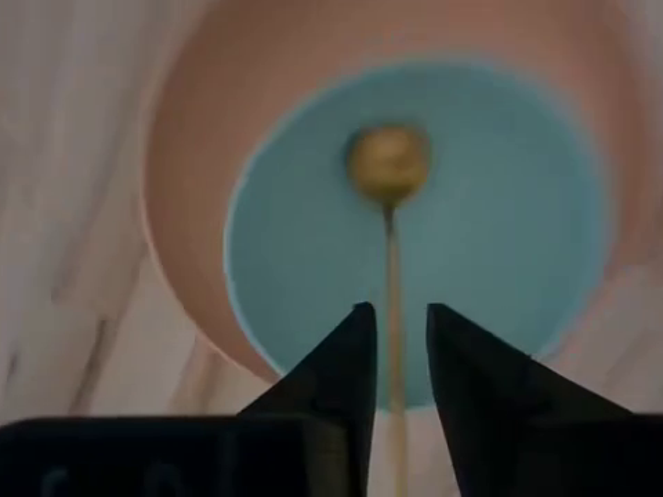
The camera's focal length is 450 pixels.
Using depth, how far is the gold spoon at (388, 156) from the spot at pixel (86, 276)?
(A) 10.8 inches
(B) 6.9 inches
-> (B) 6.9 inches
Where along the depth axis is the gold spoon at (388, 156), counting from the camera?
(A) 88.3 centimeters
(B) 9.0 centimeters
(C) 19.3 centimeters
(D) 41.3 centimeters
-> (C) 19.3 centimeters
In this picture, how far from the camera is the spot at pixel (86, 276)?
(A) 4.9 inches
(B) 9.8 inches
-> (B) 9.8 inches
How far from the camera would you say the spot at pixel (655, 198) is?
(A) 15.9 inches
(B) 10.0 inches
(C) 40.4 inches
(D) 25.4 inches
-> (B) 10.0 inches
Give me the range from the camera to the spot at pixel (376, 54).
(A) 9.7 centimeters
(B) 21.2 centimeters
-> (B) 21.2 centimeters
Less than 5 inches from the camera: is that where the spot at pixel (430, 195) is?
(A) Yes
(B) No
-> (B) No
